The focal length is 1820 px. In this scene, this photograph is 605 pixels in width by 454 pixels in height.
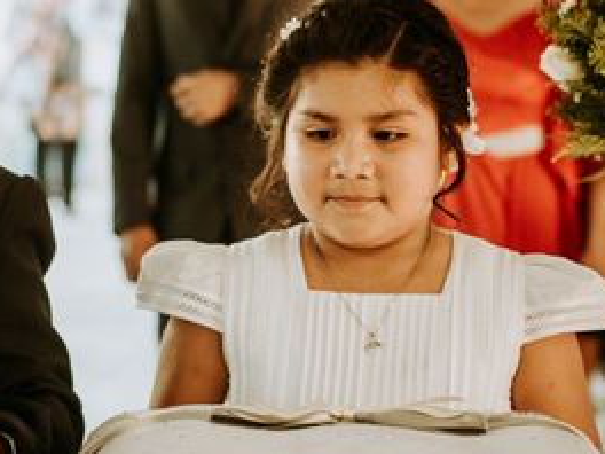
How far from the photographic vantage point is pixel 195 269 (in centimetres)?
186

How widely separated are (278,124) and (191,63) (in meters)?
1.67

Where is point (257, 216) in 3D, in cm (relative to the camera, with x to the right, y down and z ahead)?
(-8, -2, 325)

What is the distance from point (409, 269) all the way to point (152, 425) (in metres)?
0.39

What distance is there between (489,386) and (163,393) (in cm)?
33

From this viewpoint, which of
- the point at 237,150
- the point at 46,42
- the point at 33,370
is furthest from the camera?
the point at 46,42

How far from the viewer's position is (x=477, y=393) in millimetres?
1779

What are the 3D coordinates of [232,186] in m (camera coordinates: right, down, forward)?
(-0.13, -0.08, 3.49)

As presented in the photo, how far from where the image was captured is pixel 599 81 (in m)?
2.09

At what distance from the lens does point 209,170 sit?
3.53 m

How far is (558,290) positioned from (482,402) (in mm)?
142

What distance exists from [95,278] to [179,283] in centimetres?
673

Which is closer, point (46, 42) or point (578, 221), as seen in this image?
point (578, 221)

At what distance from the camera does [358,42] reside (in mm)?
1821

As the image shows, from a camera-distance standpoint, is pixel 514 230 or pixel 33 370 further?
pixel 514 230

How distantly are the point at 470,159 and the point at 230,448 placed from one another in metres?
2.15

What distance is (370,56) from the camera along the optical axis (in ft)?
5.95

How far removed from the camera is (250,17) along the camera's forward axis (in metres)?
3.54

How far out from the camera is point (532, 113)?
143 inches

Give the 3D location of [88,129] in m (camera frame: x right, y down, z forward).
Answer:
(-1.57, -0.71, 13.24)

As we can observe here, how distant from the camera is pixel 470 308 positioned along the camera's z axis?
1.81 m

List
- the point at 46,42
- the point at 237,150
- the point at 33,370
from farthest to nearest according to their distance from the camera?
the point at 46,42 → the point at 237,150 → the point at 33,370
